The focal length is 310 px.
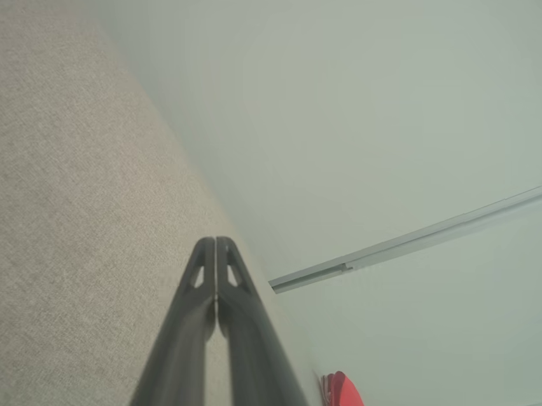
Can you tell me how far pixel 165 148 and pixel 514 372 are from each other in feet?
4.849

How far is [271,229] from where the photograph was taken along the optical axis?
0.875 meters

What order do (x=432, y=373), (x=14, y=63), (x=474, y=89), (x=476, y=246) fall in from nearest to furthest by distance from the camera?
(x=14, y=63) → (x=474, y=89) → (x=476, y=246) → (x=432, y=373)

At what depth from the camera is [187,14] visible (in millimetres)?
616

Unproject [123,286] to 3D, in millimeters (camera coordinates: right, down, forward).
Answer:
(-103, 59, 203)

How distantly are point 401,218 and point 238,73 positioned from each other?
0.561 m

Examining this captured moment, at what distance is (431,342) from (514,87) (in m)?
0.812

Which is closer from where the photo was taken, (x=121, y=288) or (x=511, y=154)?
(x=121, y=288)

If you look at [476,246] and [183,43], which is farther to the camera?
[476,246]

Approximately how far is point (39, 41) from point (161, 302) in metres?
0.231

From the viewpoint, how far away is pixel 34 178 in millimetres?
169

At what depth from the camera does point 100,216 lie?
0.209m

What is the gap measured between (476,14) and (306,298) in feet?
2.627

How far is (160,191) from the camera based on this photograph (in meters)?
0.309

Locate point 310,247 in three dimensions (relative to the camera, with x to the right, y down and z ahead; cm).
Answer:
(11.2, 12.8, 91.3)

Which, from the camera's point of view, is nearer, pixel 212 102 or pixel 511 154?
pixel 212 102

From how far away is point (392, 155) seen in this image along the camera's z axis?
79.5 centimetres

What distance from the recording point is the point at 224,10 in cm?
62.0

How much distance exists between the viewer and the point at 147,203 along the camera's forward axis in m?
0.274

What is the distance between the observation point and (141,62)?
64.6cm

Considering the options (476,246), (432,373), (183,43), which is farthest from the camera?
(432,373)

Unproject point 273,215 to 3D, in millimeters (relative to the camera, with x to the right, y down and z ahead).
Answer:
(5, 35, 854)

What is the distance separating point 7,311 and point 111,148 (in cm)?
16.3
